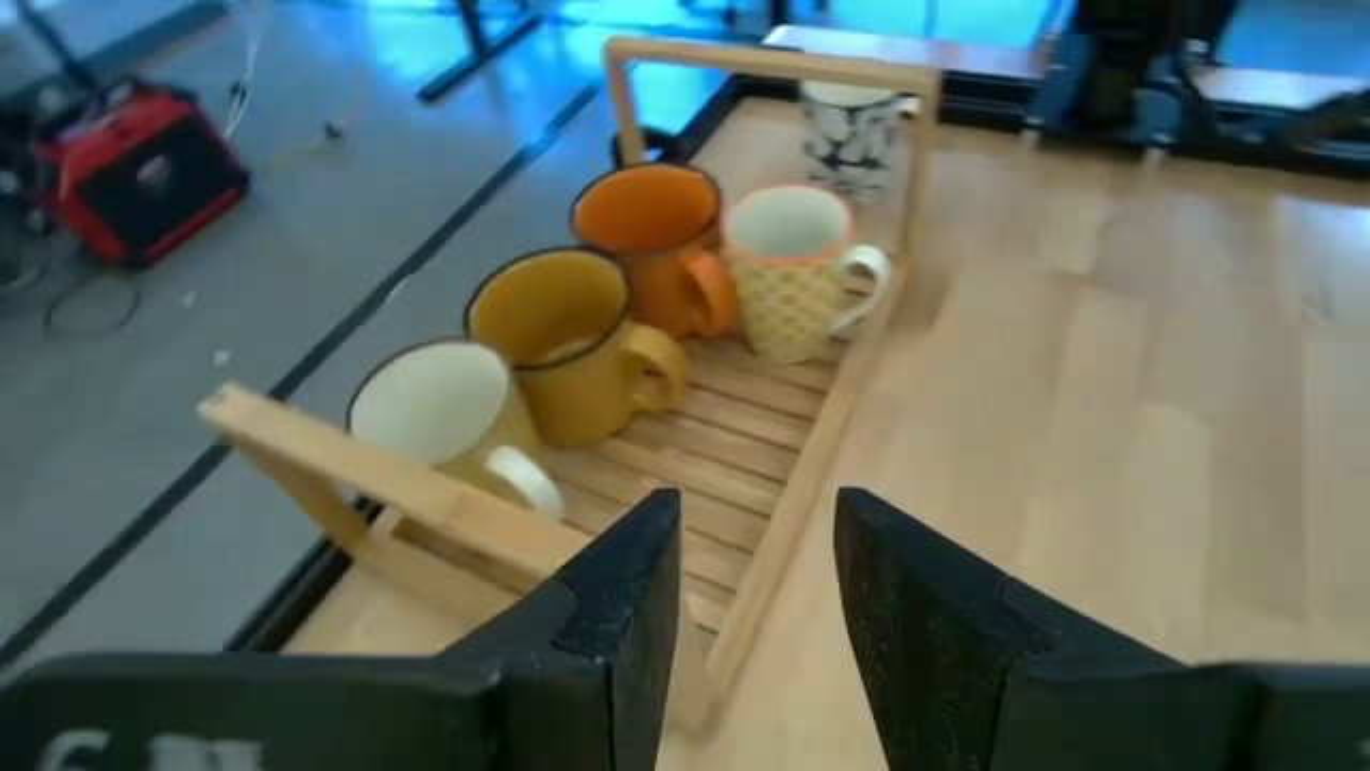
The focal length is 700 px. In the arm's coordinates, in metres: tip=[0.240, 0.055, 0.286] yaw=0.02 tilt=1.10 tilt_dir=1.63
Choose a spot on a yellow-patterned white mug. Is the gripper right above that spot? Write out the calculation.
Yellow-patterned white mug: pixel (793, 253)
Spot straight below the gripper: below the image
Error right in the image ≈ 0.045 m
Error up in the image ≈ 0.340 m
Image right, in the arm's axes = (cos(yaw), sin(yaw)) = (cos(0.02), sin(0.02)) = (1.000, 0.020)
Image up, in the arm's axes = (-sin(yaw), cos(yaw)) = (-0.020, 1.000)
Move = error right * image right + error up * image up = 0.045 * (1.000, 0.020) + 0.340 * (-0.020, 1.000) = (0.038, 0.341) m
Target = tip + move = (0.240, 0.055) + (0.038, 0.341) = (0.278, 0.396) m
Distance to move = sqrt(0.038^2 + 0.341^2) = 0.343 m
Lined up (within 0.02 m)? 0.343 >= 0.02, so no
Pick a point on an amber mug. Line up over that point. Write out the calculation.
Amber mug: pixel (602, 367)
Spot straight below the gripper: below the image
Error right in the image ≈ -0.084 m
Error up in the image ≈ 0.252 m
Image right, in the arm's axes = (cos(yaw), sin(yaw)) = (cos(0.02), sin(0.02)) = (1.000, 0.020)
Image up, in the arm's axes = (-sin(yaw), cos(yaw)) = (-0.020, 1.000)
Move = error right * image right + error up * image up = -0.084 * (1.000, 0.020) + 0.252 * (-0.020, 1.000) = (-0.089, 0.250) m
Target = tip + move = (0.240, 0.055) + (-0.089, 0.250) = (0.151, 0.305) m
Distance to move = sqrt((-0.089)^2 + 0.250^2) = 0.265 m
Lined up before moving (within 0.02 m)? 0.265 >= 0.02, so no
